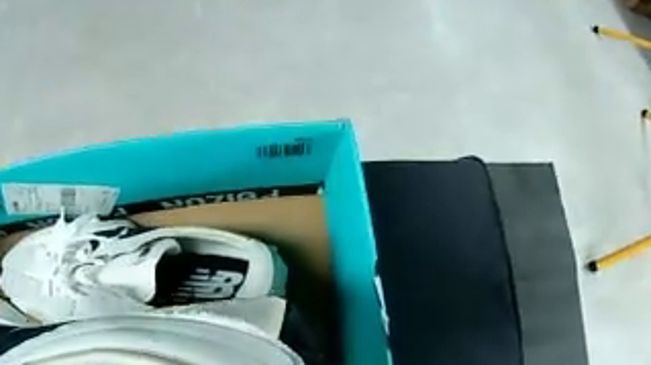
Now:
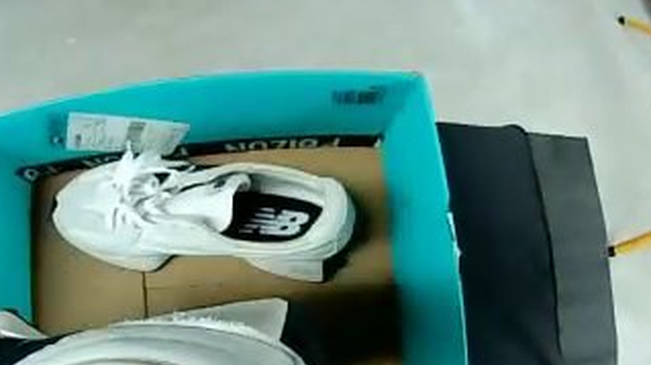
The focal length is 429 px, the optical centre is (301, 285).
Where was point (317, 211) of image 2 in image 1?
[247, 271]
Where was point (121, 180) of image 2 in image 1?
[55, 248]
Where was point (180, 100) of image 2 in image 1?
[110, 165]
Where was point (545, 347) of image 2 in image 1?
out of view
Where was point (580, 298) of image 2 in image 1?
[547, 336]
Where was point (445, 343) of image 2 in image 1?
out of view
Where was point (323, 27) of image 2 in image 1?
[290, 57]
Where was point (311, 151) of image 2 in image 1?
[250, 204]
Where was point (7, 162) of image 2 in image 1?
out of view
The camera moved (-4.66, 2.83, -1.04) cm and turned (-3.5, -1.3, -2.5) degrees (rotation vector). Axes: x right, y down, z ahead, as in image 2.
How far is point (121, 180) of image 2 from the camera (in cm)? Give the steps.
Match in image 1: (55, 248)
Lens distortion: too large to triangulate
Estimated depth ≈ 33.1 cm
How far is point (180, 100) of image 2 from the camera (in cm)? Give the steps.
Match in image 1: (110, 165)
Lens distortion: too large to triangulate
Estimated depth ≈ 30.3 cm
